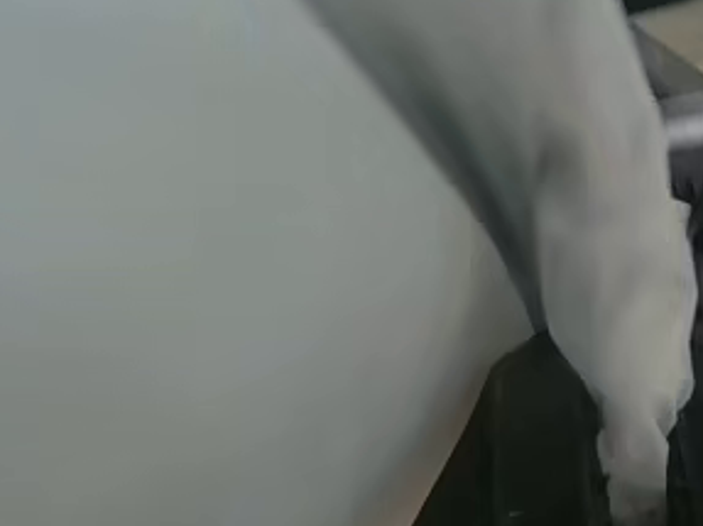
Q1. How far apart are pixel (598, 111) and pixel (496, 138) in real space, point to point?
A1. 1.0 cm

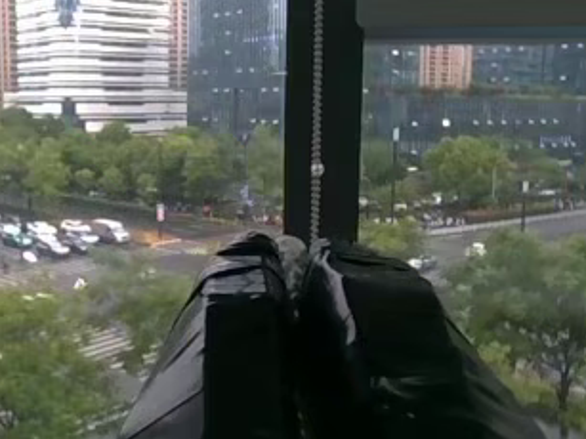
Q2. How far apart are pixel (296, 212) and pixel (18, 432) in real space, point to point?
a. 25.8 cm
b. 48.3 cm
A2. b

